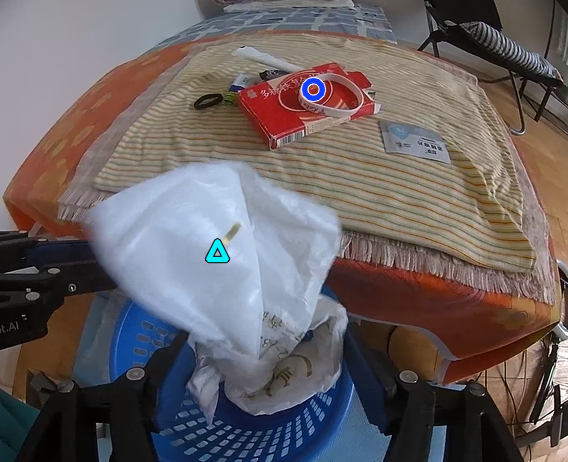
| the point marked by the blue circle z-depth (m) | 0.253 |
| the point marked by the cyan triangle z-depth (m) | 0.088 |
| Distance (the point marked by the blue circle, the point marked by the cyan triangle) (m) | 0.240 |
